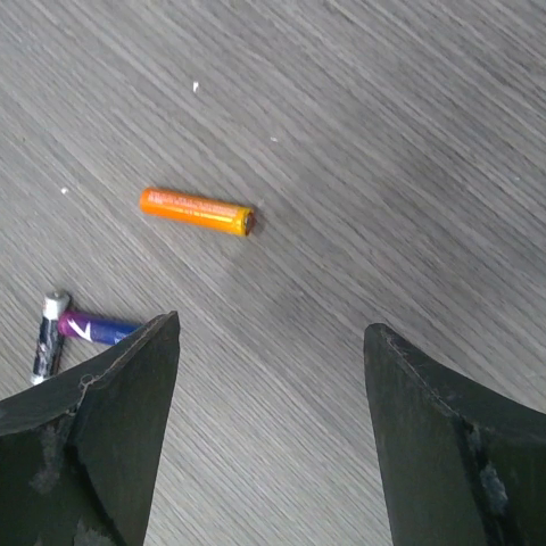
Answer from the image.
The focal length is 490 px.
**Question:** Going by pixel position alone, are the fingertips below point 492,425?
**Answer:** no

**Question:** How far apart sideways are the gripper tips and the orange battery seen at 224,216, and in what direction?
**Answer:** 16 mm to the left

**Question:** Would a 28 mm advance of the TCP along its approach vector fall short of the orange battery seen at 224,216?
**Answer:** yes

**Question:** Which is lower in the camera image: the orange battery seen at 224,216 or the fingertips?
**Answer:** the fingertips

